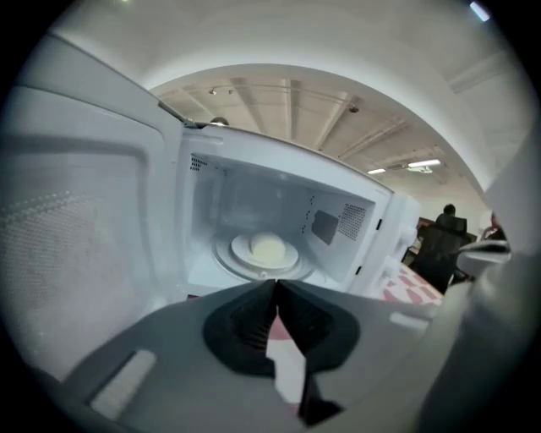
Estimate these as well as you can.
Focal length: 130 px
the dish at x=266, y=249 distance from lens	27 cm.
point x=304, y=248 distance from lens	37 cm.
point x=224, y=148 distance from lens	12 cm.
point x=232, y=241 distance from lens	32 cm.
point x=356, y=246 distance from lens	22 cm.
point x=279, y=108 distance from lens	306 cm.
